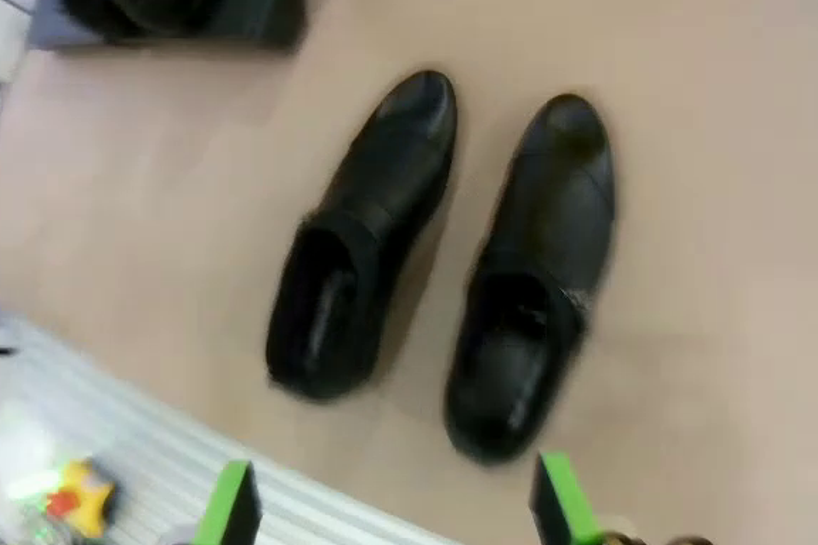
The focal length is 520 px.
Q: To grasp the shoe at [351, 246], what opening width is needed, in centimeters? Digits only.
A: 7.2
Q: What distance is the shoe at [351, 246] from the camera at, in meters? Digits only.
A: 0.319
